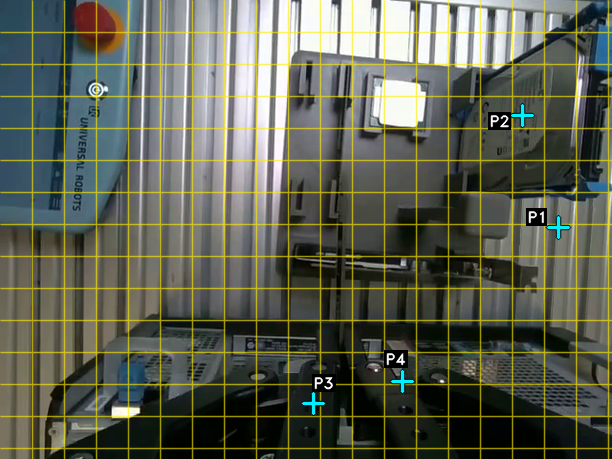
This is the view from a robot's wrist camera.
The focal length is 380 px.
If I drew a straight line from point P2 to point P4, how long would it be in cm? Somewhere around 25.5 centimeters.
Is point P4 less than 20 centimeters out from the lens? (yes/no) yes
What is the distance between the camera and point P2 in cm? I'd say 27.8 centimeters.
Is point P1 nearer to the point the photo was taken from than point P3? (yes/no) no
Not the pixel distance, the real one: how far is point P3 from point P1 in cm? I get 41.1 centimeters.
